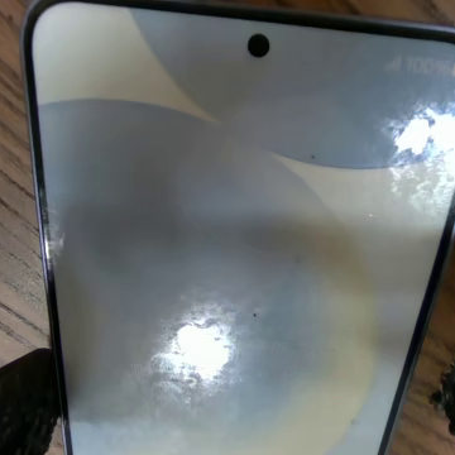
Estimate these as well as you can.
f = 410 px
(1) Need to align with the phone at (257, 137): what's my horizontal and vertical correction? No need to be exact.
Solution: 0 centimeters left, 6 centimeters up
